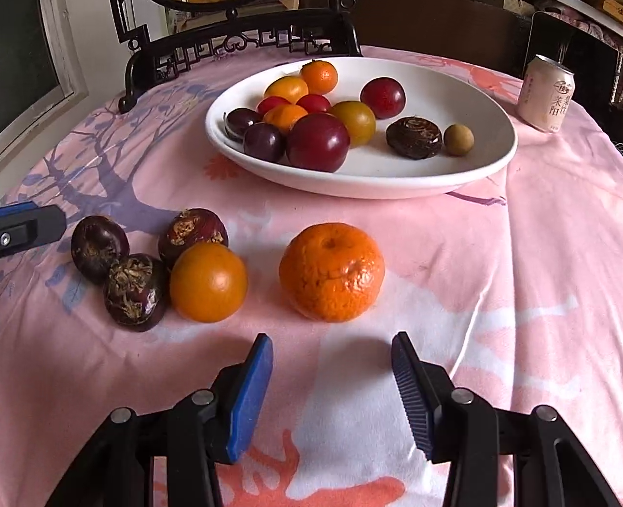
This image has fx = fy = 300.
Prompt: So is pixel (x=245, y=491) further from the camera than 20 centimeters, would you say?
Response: No.

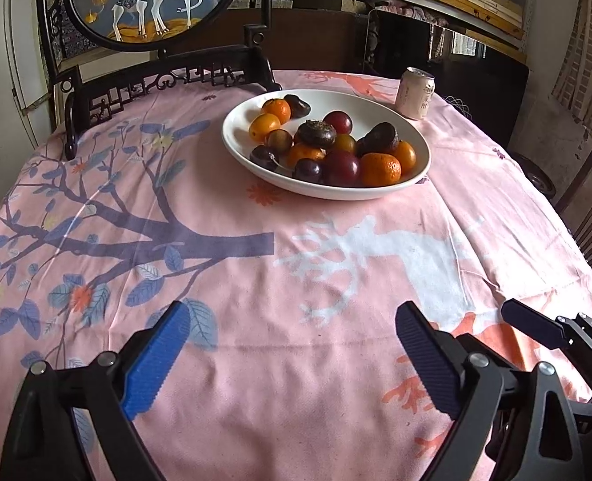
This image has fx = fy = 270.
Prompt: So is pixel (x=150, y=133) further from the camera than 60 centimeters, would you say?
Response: No.

